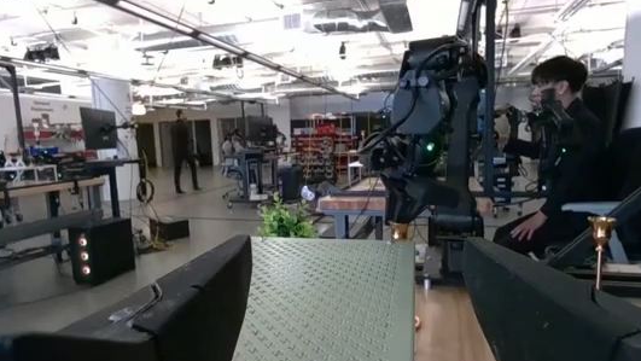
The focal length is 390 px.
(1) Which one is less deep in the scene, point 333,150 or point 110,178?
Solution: point 110,178
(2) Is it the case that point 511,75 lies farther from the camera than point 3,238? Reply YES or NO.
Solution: YES.
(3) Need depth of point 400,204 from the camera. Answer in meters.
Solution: 0.57
